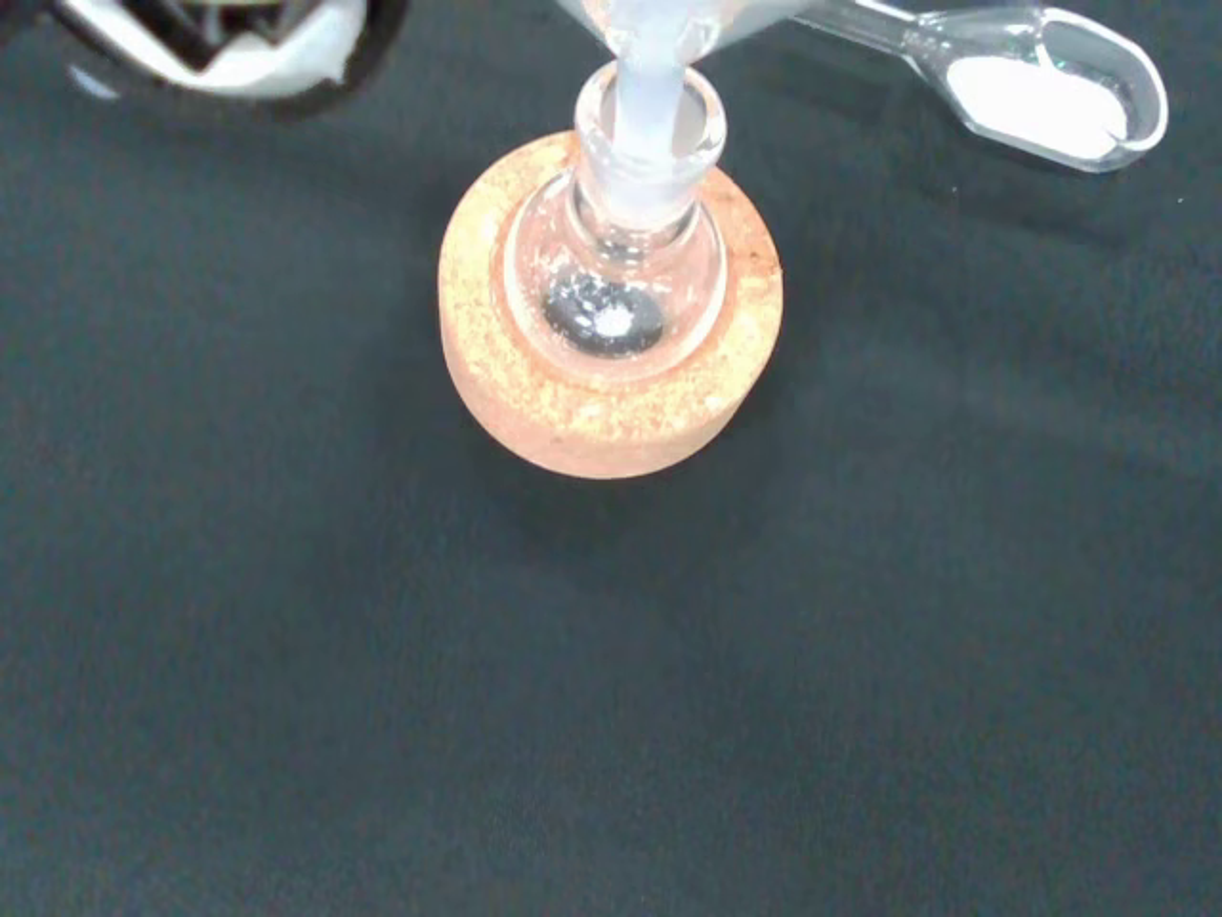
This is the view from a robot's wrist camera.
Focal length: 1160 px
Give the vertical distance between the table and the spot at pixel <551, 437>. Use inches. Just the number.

0.8

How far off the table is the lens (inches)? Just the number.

10.6

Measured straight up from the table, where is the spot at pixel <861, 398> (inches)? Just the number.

0.0

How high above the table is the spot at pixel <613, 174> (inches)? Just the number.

3.2

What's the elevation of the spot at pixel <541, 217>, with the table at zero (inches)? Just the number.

1.5

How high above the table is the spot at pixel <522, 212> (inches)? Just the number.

1.3

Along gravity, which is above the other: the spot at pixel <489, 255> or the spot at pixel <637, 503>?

spot at pixel <489, 255>

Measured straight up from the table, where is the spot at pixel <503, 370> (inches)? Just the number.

1.1

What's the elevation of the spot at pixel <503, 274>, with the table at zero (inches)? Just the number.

1.2

